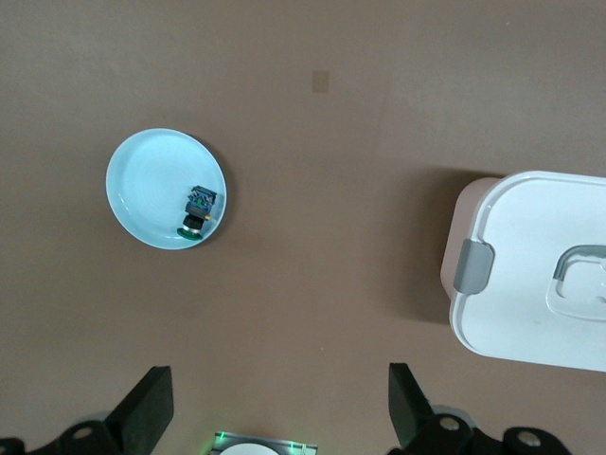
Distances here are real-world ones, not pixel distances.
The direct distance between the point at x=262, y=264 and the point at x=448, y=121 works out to 35.5 centimetres.
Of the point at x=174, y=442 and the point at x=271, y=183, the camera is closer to the point at x=271, y=183.
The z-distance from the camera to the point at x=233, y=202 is 57.0 centimetres.
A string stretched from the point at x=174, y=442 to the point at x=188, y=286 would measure 33.4 centimetres.
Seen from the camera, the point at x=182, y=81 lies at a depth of 52.2 centimetres.
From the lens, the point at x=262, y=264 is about 59.7 centimetres away.
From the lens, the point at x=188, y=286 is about 61.2 centimetres away.
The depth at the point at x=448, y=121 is 52.6 centimetres.
